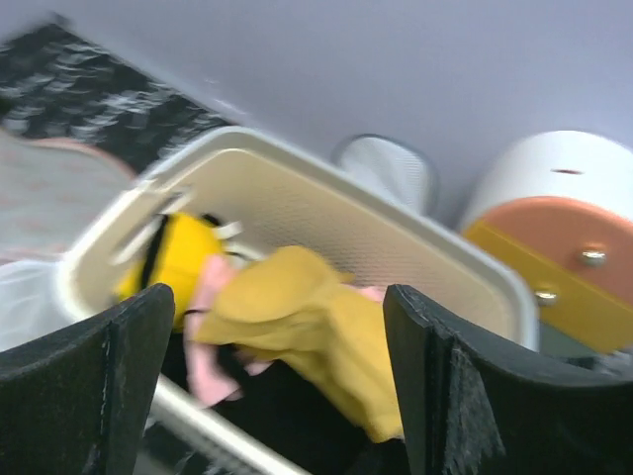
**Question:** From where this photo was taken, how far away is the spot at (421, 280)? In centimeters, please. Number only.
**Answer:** 48

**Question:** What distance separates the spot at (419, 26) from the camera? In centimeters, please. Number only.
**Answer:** 55

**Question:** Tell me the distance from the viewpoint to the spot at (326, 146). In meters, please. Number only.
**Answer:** 0.73

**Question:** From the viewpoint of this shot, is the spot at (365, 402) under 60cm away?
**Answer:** Yes

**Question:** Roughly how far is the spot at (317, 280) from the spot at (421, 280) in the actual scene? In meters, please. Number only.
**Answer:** 0.13

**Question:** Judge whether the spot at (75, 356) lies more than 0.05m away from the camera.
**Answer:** Yes

